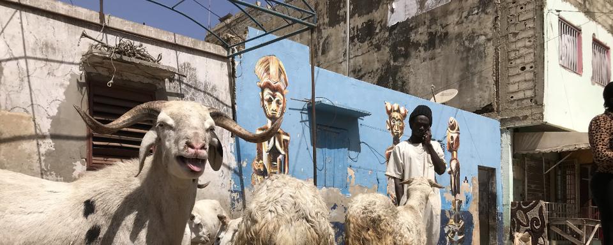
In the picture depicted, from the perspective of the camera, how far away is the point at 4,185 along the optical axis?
376cm

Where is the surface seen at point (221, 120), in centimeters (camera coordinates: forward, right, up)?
(400, -70, 2)

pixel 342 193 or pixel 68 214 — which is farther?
pixel 342 193

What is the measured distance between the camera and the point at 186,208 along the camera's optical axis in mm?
3674

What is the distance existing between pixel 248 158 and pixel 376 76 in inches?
389

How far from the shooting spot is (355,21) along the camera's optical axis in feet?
60.6

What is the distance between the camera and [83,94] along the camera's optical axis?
7.10 m

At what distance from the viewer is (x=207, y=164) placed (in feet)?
27.0

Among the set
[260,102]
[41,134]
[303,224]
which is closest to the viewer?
[303,224]

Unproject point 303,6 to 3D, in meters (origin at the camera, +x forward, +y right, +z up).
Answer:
(19.42, -0.11, 4.63)

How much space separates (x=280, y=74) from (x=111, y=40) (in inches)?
134

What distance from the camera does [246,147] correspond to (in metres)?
8.91

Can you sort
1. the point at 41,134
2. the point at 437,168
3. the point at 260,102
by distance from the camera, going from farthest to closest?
the point at 260,102
the point at 41,134
the point at 437,168

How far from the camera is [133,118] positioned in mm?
3734

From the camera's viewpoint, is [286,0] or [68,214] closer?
[68,214]

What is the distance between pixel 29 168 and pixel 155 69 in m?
2.18

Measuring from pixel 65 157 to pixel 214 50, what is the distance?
313 centimetres

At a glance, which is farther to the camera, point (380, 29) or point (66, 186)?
point (380, 29)

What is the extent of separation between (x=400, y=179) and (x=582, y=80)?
14061 mm

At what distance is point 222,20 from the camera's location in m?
10.9

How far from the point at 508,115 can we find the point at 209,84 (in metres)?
10.5

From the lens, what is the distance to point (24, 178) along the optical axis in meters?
3.92

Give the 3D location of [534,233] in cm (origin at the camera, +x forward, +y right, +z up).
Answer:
(1310, 614, -299)
